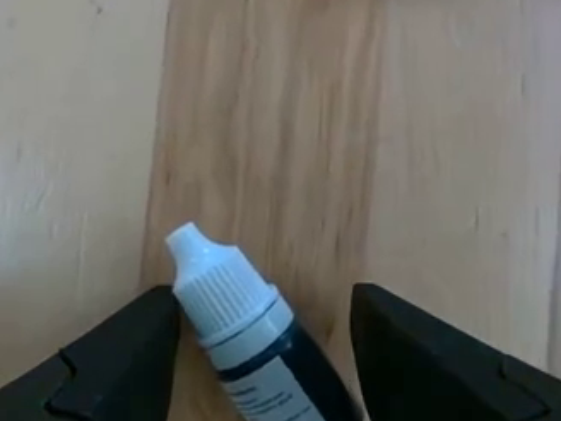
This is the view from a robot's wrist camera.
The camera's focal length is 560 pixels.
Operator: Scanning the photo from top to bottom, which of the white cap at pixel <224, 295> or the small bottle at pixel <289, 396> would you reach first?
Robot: The white cap
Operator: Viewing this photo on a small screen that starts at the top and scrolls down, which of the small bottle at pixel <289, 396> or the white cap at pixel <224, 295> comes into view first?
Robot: The white cap
